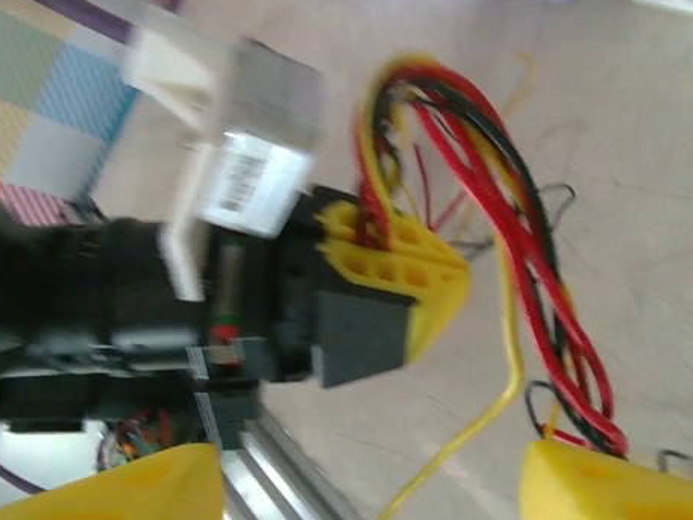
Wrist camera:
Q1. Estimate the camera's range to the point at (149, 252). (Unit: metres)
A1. around 0.209 metres

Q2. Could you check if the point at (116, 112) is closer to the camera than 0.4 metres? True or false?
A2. false

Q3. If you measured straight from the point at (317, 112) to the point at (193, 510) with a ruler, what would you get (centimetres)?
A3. around 11.0 centimetres

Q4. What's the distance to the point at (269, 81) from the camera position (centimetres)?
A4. around 16.2 centimetres

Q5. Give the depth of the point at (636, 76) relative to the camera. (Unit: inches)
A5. around 12.7 inches

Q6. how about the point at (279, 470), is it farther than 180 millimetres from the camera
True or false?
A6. true

